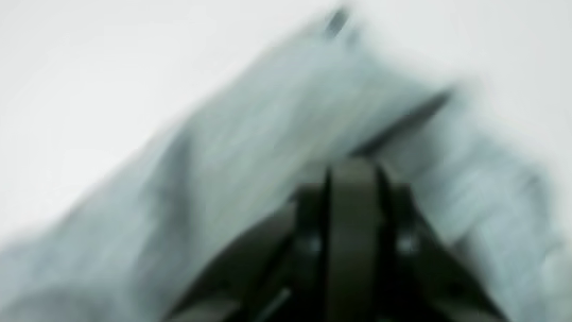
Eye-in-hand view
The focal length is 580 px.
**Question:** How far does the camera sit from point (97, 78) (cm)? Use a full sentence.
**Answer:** The camera sees point (97, 78) at a depth of 22.2cm.

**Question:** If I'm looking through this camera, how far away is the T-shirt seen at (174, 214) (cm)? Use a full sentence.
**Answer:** The estimated depth of the T-shirt seen at (174, 214) from the camera is 22.3cm.

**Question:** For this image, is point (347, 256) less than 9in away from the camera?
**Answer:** Yes

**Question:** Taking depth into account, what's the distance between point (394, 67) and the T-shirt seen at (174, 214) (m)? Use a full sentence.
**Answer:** Point (394, 67) and the T-shirt seen at (174, 214) are 0.146m apart.

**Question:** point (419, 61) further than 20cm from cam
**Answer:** Yes

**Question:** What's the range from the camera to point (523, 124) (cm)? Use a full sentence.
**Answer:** Point (523, 124) lies at roughly 36.0cm from the camera.

